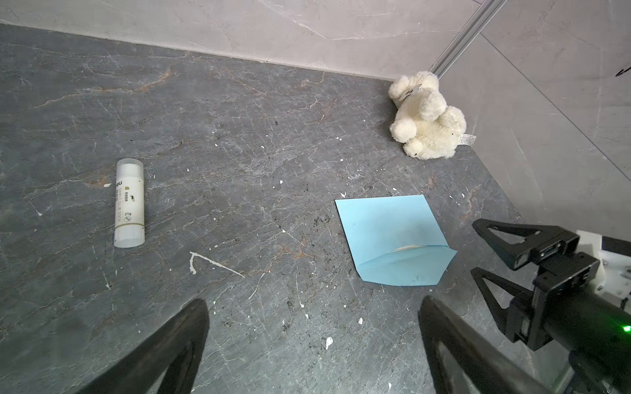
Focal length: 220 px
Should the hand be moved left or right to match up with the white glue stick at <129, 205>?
left
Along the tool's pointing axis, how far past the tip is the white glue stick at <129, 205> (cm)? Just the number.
14.8
